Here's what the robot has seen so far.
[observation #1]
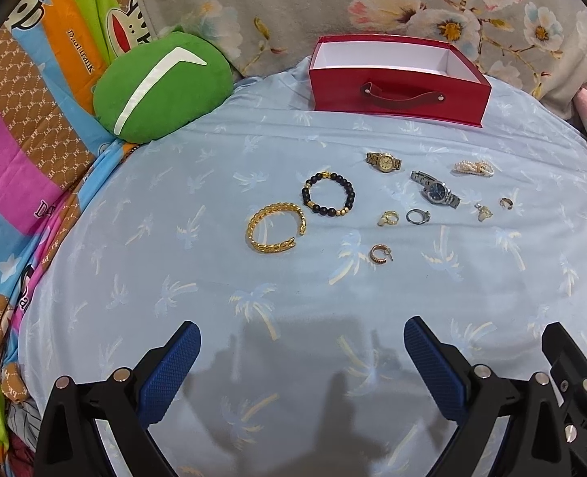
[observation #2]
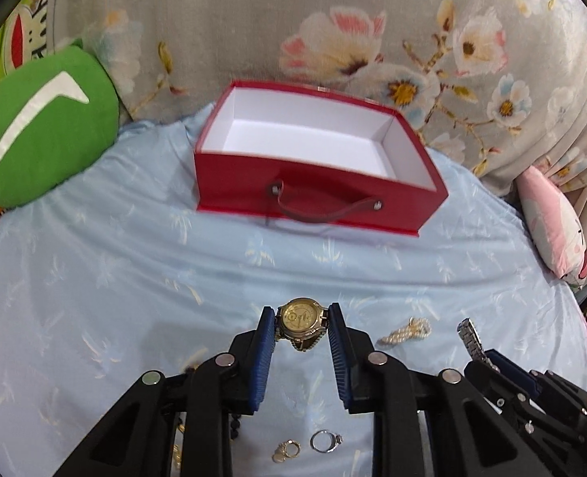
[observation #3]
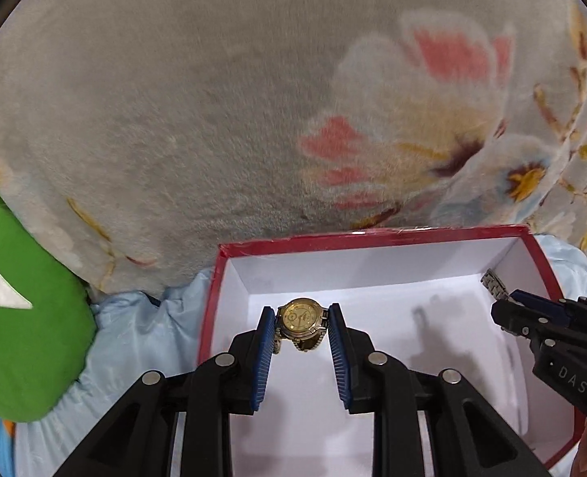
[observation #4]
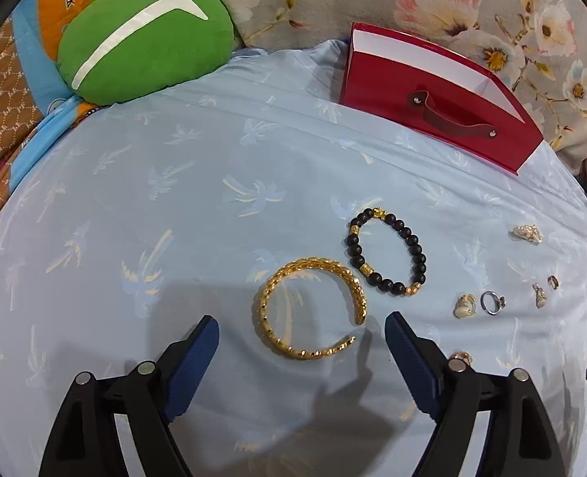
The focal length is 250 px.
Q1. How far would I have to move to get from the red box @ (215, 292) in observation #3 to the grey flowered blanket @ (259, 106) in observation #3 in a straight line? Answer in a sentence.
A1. I'd say 0.140 m.

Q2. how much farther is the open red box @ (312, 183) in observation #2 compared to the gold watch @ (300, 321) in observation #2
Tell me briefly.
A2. Around 0.162 m, I think.

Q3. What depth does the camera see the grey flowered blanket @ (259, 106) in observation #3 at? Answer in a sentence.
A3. The camera is 0.144 m from the grey flowered blanket @ (259, 106) in observation #3.

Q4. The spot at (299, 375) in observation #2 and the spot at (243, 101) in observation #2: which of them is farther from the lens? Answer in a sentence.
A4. The spot at (243, 101) in observation #2 is the farther one.

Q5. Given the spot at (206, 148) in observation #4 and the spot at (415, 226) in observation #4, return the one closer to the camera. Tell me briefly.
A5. the spot at (415, 226) in observation #4

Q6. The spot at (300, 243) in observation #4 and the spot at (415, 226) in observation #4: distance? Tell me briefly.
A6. approx 0.093 m

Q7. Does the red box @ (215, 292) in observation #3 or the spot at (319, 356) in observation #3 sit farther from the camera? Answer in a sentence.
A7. The spot at (319, 356) in observation #3 is the farther one.

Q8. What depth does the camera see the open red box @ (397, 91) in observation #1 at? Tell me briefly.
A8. Maybe 0.338 m.

